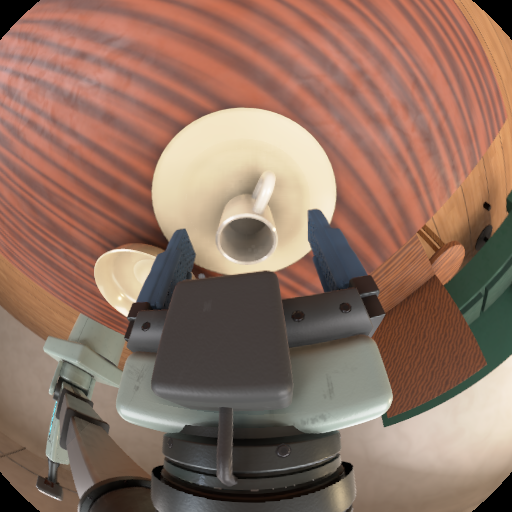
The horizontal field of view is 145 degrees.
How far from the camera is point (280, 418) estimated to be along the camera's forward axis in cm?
4.2

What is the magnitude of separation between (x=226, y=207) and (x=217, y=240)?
4.2cm

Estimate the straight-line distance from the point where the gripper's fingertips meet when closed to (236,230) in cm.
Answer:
8.7

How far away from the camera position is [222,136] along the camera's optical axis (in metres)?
0.173

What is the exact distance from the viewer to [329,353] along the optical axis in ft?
0.178

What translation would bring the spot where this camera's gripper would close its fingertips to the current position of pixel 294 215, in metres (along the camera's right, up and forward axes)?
(0.053, 0.031, 0.079)

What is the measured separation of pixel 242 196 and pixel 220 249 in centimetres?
6.2

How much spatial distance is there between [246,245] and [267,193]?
7.8 centimetres

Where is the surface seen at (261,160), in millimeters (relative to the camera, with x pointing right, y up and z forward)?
(6, 99, 194)

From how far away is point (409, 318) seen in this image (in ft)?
2.448

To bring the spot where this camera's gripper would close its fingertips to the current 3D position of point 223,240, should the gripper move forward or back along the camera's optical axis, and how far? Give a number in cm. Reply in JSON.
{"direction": "forward", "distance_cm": 4.9}

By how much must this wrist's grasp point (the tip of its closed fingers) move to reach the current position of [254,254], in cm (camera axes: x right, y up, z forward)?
(0.5, -1.6, 5.9)

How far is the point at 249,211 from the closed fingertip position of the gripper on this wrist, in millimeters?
30

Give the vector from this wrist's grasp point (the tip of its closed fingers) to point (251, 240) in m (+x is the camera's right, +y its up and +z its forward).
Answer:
(0.001, 0.000, 0.078)

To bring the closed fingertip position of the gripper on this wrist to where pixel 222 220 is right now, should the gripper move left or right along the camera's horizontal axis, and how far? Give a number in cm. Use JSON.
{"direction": "left", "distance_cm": 2.5}

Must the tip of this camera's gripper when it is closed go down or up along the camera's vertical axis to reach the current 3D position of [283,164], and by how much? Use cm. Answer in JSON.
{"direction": "up", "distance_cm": 7.8}

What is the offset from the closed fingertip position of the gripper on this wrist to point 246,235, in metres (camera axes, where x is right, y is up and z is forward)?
(-0.005, 0.007, 0.087)

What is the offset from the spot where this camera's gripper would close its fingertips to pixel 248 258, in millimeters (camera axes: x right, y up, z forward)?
(-2, -21, 56)

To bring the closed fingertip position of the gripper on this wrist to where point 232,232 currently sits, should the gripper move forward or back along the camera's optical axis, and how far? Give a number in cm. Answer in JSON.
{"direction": "forward", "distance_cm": 7.8}

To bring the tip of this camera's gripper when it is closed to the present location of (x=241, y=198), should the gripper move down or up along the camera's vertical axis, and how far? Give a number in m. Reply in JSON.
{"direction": "up", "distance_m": 0.042}
